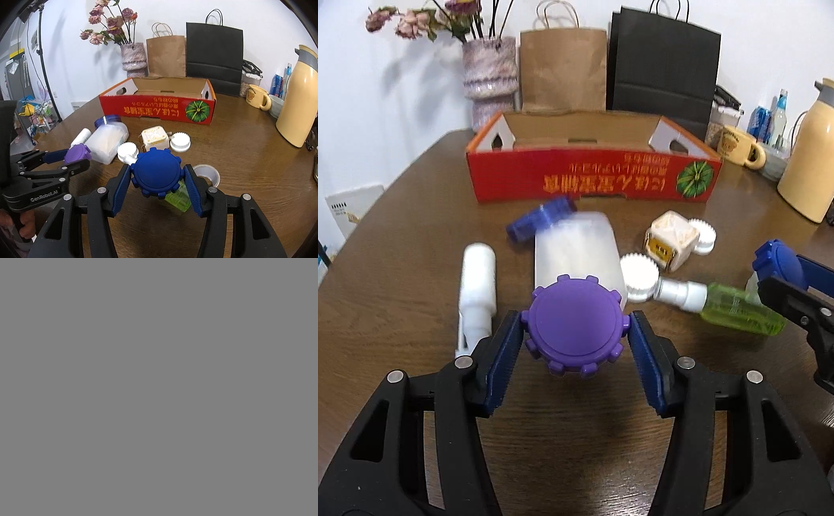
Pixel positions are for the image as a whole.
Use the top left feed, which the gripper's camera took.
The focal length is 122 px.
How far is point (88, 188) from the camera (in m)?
0.171
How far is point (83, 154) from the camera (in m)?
0.161
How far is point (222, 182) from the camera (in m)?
0.167
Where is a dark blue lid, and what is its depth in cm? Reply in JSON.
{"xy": [158, 176], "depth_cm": 10.6}
